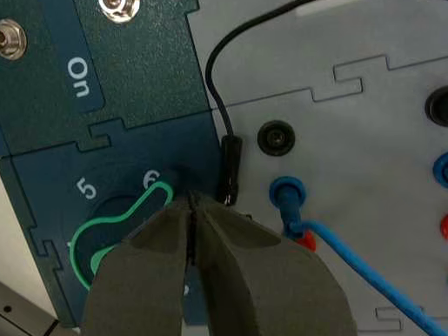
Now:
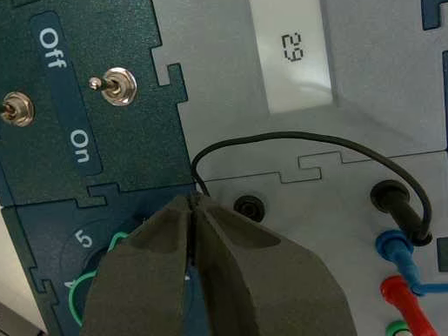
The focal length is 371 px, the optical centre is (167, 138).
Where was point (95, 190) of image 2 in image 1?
[97, 129]
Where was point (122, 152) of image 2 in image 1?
[126, 80]
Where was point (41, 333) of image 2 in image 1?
[54, 323]
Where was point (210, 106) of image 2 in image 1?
[225, 13]
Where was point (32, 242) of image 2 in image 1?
[30, 196]
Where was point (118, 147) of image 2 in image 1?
[122, 74]
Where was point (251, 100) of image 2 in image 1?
[275, 1]
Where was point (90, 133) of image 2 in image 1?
[88, 60]
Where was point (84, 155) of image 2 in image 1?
[84, 87]
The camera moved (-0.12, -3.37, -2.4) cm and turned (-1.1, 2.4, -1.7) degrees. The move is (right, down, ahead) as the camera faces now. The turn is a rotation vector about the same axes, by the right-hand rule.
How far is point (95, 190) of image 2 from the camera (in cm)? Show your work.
Same point in image 1: (97, 129)
Lens distortion: small
Corrected for the turn = (97, 129) rotated by (1.1, -2.4, 1.7) degrees = (81, 119)
Disparity in y = 119 - 190 = -71 px
Pixels from centre = 119 - 138 = -19 px
Depth = (focal length × move down - pixels from centre × move ahead) / disparity = (371 × (-3.37) - (-19) × (-2.4)) / (-71) = (-1250.27 - 45.6) / (-71) = -1295.87 / (-71) = 18.3 cm
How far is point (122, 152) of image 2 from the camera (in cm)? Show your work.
Same point in image 1: (126, 80)
Lens distortion: small
Corrected for the turn = (126, 80) rotated by (1.1, -2.4, 1.7) degrees = (112, 71)
Disparity in y = 71 - 152 = -81 px
Pixels from centre = 71 - 138 = -67 px
Depth = (focal length × move down - pixels from centre × move ahead) / disparity = (371 × (-3.37) - (-67) × (-2.4)) / (-81) = (-1250.27 - 160.8) / (-81) = -1411.07 / (-81) = 17.4 cm
